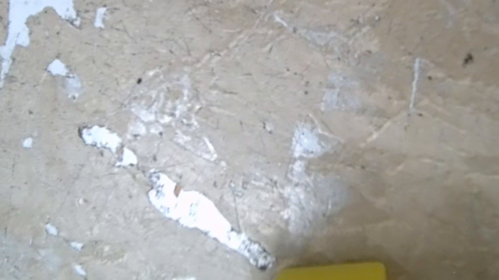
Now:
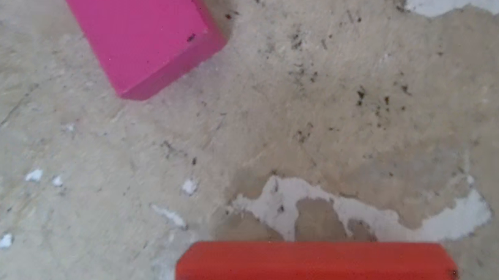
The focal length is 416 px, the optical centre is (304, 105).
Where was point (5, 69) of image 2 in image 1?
out of view
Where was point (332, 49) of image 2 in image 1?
out of view
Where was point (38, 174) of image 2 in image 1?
out of view
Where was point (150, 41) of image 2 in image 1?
out of view
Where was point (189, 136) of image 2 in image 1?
out of view
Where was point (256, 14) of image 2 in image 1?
out of view
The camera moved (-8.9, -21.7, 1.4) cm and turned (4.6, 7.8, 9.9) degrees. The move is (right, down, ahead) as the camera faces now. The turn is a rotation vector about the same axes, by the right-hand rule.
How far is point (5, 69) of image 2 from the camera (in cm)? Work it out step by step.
In image 1: out of view, so can't triangulate
Depth by eye: about 12.2 cm
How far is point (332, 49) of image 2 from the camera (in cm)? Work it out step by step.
In image 1: out of view, so can't triangulate
Depth by eye: about 11.6 cm
